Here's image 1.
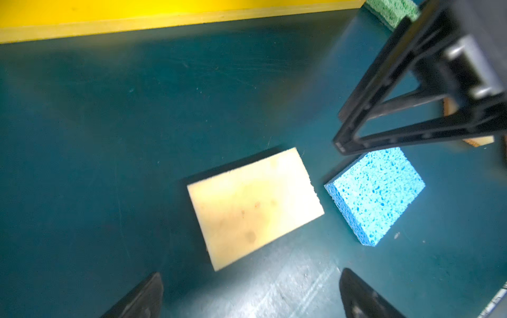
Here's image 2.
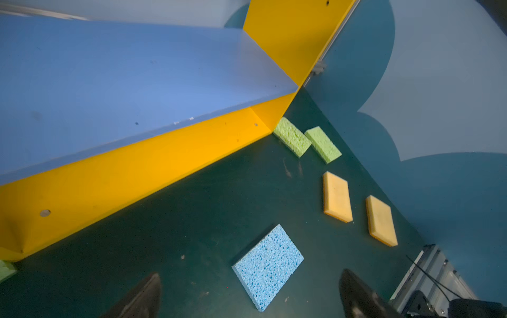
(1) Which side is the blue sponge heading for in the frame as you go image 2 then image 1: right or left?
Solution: right
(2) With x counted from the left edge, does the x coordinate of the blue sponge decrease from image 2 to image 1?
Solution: no
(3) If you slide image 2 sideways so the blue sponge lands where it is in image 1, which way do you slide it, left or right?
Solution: right
